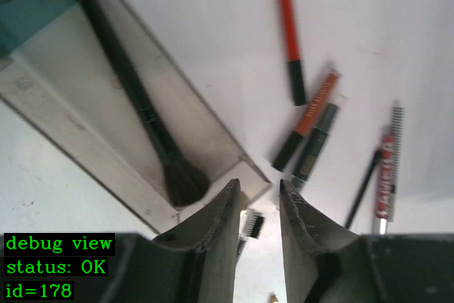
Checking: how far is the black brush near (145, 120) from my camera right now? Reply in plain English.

0.204 m, roughly.

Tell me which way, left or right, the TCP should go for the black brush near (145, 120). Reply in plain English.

I'm going with left.

